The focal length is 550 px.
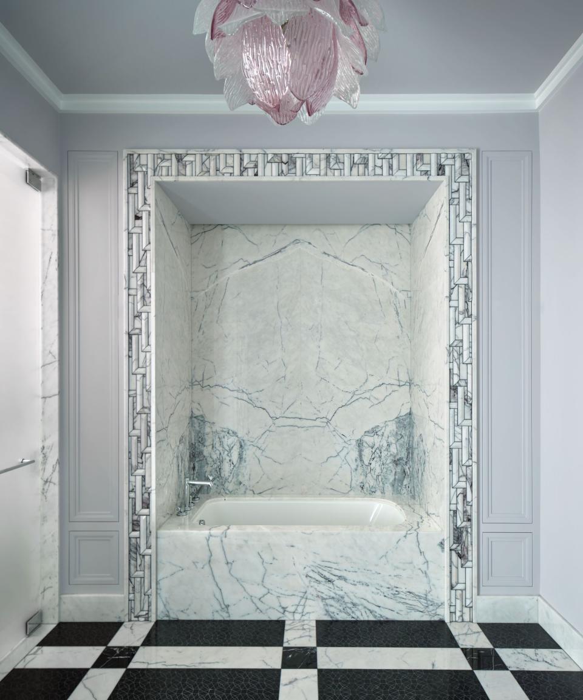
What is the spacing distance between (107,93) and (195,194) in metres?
0.67

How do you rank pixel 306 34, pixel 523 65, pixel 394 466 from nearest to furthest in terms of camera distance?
1. pixel 306 34
2. pixel 523 65
3. pixel 394 466

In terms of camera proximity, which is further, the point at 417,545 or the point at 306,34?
the point at 417,545

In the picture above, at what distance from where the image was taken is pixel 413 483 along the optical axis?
143 inches

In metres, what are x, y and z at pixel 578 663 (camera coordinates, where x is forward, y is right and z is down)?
(2.45, 1.28, 1.40)

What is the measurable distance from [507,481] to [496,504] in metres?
0.13

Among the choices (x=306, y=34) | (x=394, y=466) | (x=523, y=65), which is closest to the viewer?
(x=306, y=34)

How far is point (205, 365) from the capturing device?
3.74 m

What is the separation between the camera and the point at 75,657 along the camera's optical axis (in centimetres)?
253

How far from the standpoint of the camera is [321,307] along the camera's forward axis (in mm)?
3744

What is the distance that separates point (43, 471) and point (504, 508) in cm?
240

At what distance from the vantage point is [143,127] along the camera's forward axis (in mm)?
2945

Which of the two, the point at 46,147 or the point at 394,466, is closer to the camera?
the point at 46,147

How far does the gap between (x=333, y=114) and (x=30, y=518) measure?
8.50 ft

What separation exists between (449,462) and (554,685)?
3.40 ft

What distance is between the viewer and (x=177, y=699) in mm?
2205

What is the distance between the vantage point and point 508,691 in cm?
225

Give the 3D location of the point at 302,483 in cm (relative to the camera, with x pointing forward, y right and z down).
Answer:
(372, 8, 90)

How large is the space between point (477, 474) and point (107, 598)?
2.05 meters

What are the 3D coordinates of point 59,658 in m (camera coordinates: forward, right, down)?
(2.52, -1.07, 1.41)

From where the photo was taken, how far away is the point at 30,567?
8.93 ft

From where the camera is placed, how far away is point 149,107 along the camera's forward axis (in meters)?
2.93

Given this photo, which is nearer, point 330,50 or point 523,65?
point 330,50
